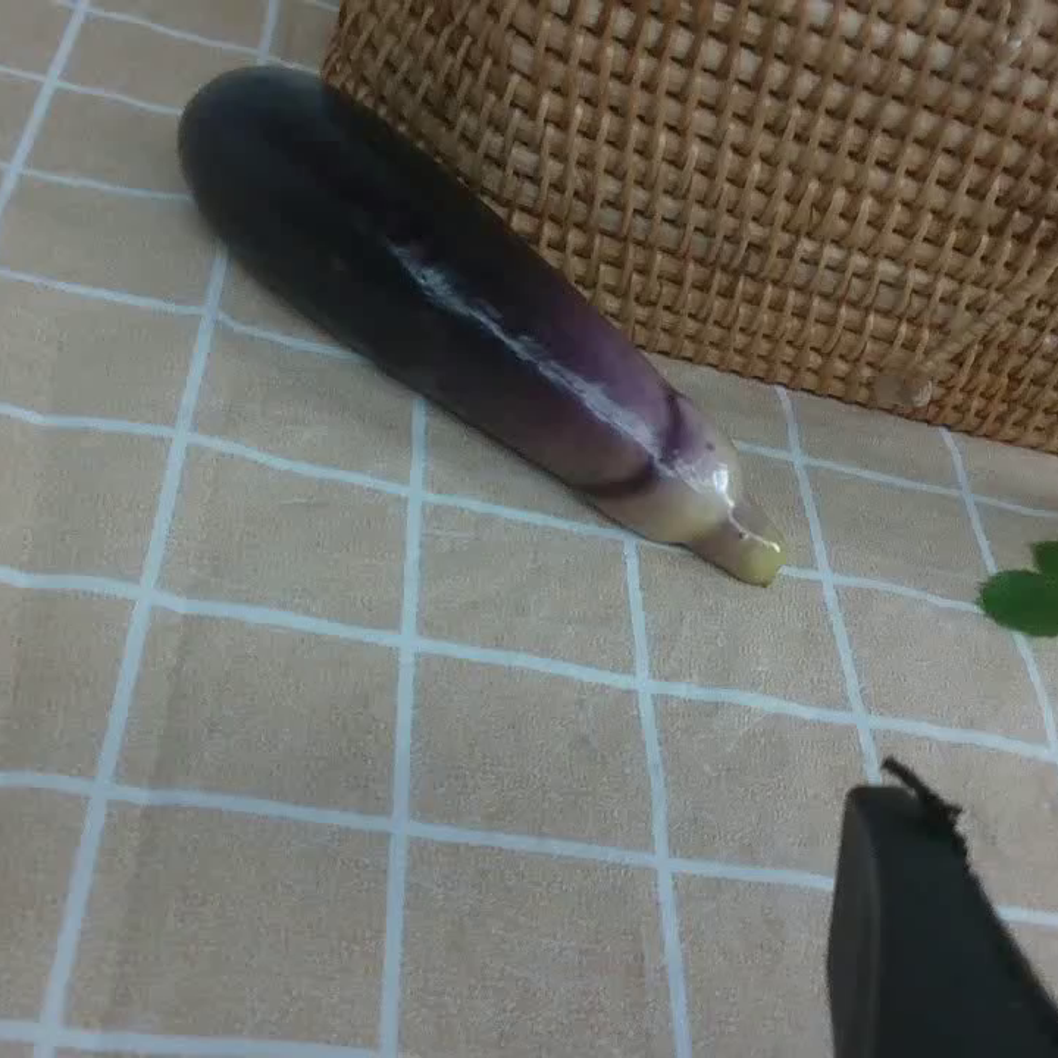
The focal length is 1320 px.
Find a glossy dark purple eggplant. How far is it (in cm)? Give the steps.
Location: (454, 318)
Edges: (188, 104), (745, 522)
Size in the image = sqrt((745 - 188)**2 + (522 - 104)**2) = 696 px
True size ~ 15.7 cm
Depth = focal length * true size / size in the image = 1320 * 15.7 / 696 = 29.8 cm
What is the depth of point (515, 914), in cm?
22.1
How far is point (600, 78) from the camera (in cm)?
27.7
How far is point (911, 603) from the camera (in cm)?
31.6
